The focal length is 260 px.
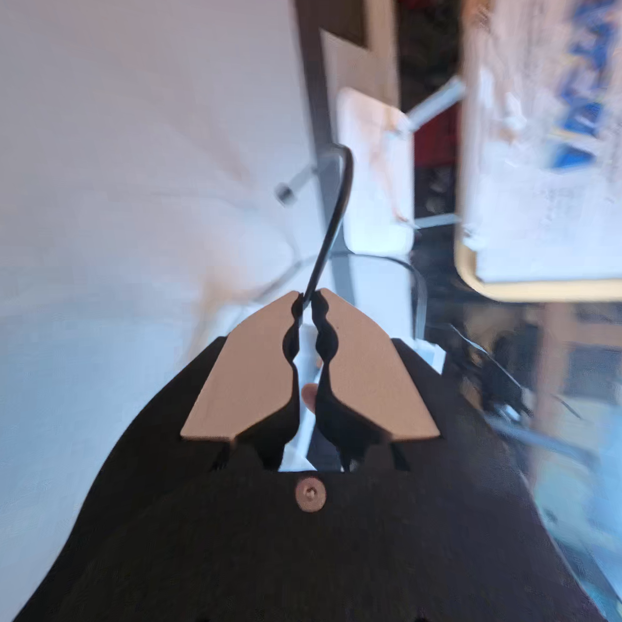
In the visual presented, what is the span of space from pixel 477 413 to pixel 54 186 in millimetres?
290

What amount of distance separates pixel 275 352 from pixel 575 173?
333 mm

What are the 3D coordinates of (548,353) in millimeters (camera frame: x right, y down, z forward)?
(1192, 215, 1309)

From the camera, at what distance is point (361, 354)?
3.46 inches

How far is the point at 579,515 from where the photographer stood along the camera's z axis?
385.4 cm

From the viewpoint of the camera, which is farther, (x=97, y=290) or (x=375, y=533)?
(x=97, y=290)

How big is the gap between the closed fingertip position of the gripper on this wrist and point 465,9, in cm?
33.7

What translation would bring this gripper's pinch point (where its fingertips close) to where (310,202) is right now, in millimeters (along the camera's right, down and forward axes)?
(0, -132, 196)

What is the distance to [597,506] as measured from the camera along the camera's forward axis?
0.366m

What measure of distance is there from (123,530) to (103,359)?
0.229 m

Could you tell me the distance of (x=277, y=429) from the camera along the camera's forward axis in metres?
0.070

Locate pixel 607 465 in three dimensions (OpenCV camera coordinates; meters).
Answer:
(0.422, 0.219, 0.372)

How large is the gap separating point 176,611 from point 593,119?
391 mm

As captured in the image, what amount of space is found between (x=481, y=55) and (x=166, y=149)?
0.301 m

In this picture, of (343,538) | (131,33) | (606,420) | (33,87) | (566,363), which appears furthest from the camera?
(566,363)

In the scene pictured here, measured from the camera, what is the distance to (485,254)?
291mm

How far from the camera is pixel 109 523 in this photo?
0.161ft

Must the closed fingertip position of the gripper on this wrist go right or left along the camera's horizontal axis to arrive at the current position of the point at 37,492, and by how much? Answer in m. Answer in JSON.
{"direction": "left", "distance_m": 0.215}

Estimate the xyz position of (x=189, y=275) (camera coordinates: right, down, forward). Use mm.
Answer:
(-120, -35, 259)

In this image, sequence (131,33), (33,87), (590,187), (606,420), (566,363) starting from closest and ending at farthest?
1. (33,87)
2. (131,33)
3. (590,187)
4. (606,420)
5. (566,363)

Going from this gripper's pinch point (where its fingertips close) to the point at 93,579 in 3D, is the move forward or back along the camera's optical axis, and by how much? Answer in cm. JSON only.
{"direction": "back", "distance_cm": 10.4}

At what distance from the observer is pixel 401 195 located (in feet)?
1.467

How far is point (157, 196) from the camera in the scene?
0.234 meters

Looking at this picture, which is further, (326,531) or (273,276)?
(273,276)

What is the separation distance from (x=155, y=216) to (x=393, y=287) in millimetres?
380

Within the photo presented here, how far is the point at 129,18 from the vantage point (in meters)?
0.209

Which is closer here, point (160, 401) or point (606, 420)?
point (160, 401)
